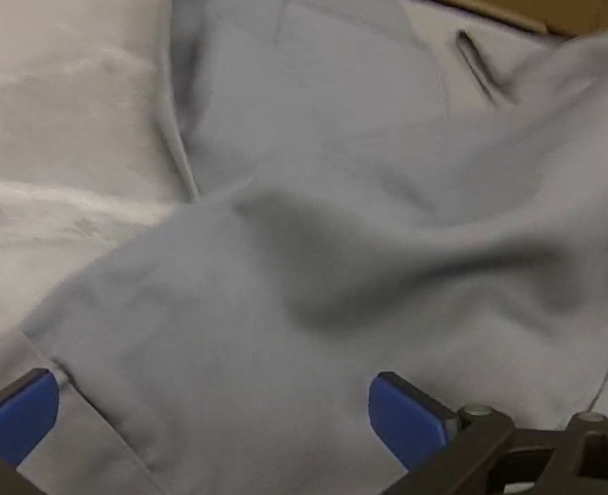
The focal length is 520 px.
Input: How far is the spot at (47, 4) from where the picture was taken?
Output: 0.335 metres
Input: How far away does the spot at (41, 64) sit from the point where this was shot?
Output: 0.282 metres
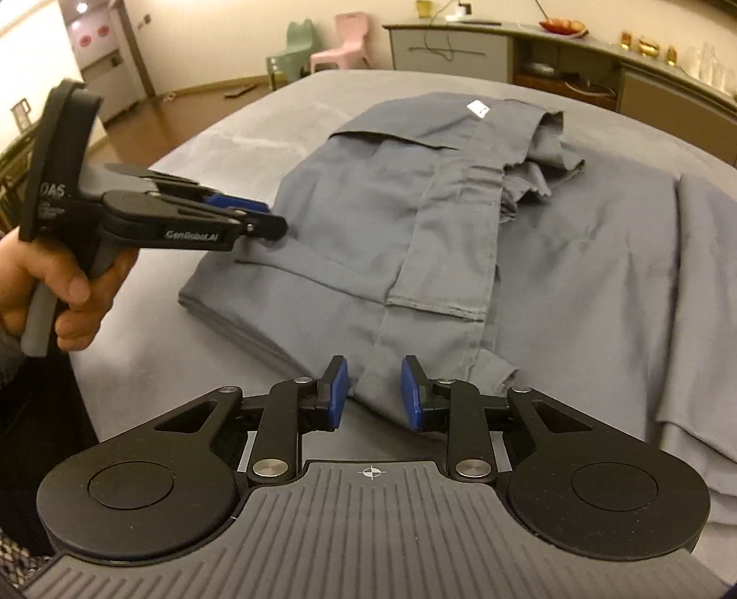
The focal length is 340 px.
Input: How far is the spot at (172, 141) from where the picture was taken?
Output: 2.038 metres
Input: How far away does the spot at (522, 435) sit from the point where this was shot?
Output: 0.071 metres
